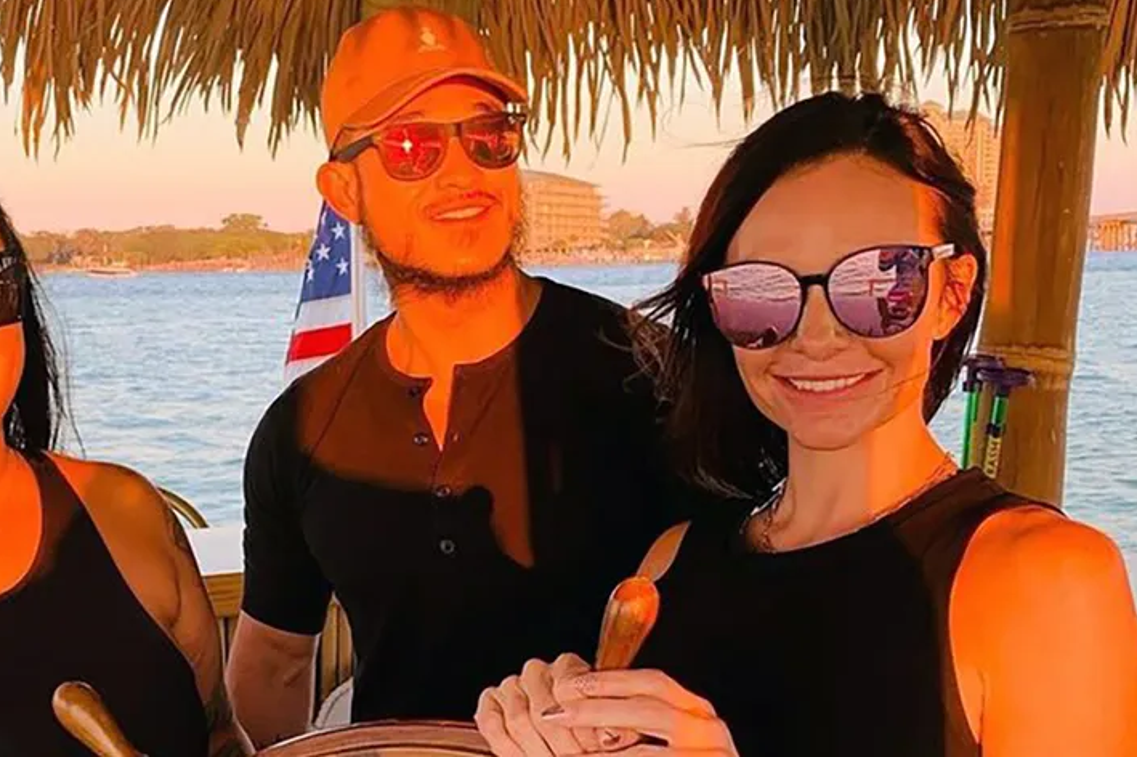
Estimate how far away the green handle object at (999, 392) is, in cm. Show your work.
Endpoints: (1001, 358), (962, 465)
Real size ≈ 21.5 cm
Size in the image = √((1001 - 962)² + (465 - 358)²) = 114 px
Focal length ≈ 1260 px
Distance = focal length × real size / size in the image = 1260 × 21.5 / 114 = 237.6 cm
